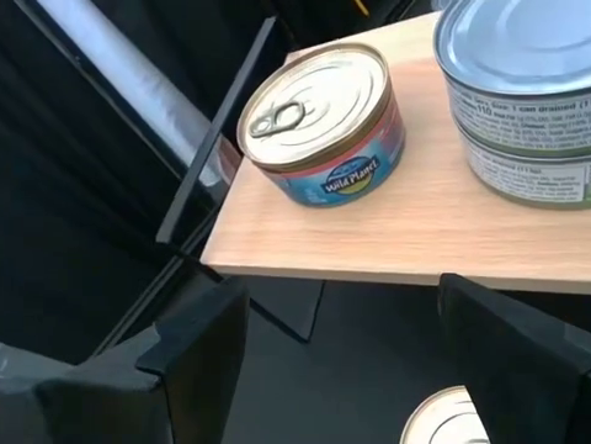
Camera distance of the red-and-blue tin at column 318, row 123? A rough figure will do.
Roughly 194 mm.
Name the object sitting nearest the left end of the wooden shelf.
It is a Wild Planet can with a pull-tab lid.
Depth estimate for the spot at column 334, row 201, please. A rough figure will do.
Roughly 209 mm.
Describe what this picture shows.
A dark gripper's two fingers reach toward a light wooden surface holding a Wild Planet can and a stack of two other cans, with part of another round lid visible below.
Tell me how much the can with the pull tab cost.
The photo can't show what the can cost.
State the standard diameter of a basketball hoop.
18 inches (about 46 cm)
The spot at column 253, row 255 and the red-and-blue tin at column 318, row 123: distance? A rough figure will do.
Roughly 80 mm.
